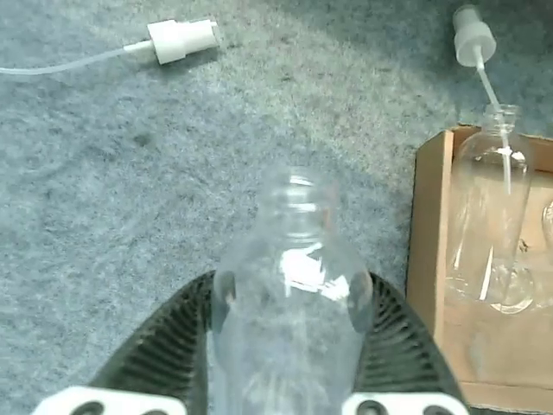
[INFO] the uncapped bottle seen at x=492, y=216 depth (from camera): 27 centimeters
[INFO] the cardboard box seen at x=430, y=225 depth (from camera): 23 centimeters
[INFO] the spot at pixel x=232, y=239 depth (from camera): 25 centimeters
[INFO] the spot at pixel x=448, y=29 depth (from camera): 28 centimeters
